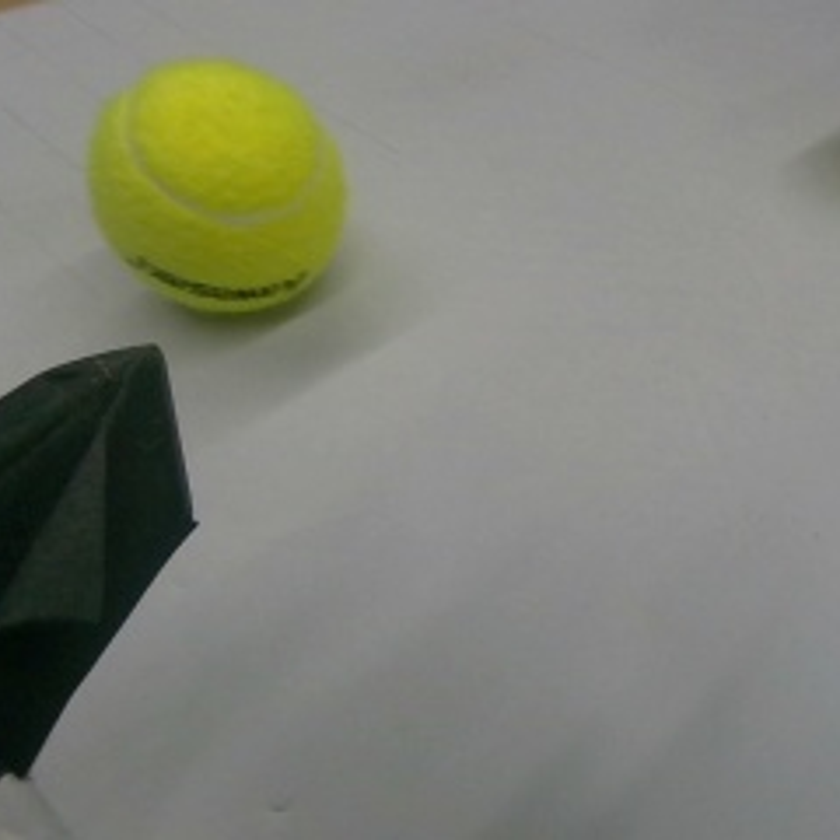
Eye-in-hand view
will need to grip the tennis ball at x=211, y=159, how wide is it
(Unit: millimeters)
The tennis ball at x=211, y=159: about 64 millimeters.
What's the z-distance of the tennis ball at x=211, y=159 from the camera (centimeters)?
Depth: 18.6 centimeters.
